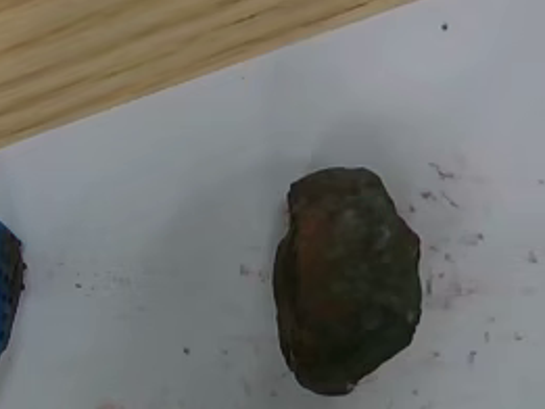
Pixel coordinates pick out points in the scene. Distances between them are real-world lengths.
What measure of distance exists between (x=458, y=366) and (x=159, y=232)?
50 millimetres

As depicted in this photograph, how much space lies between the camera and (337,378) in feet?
0.355

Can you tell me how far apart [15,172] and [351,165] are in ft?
0.157

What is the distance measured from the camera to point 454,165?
11.7cm

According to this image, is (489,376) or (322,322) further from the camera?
(489,376)

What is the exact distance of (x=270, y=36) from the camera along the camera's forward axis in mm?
112

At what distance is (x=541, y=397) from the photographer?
0.126m

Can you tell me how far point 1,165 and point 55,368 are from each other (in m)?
0.032

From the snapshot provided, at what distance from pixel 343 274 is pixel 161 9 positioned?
43 mm

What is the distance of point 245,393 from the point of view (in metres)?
0.126

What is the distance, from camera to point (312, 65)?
0.113 metres

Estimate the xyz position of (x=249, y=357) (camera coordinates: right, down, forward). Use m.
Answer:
(-0.004, 0.023, 0.124)

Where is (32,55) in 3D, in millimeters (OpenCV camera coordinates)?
(-33, -20, 113)

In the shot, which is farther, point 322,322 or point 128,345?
point 128,345

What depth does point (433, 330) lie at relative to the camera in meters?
0.123

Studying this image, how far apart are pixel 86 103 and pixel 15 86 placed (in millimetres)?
10

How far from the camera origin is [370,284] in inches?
4.04

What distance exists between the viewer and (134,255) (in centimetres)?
12.0

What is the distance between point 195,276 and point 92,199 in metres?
0.019

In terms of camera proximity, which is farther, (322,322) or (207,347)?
(207,347)

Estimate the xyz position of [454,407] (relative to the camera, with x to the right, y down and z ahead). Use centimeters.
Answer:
(2.8, 3.2, 12.7)
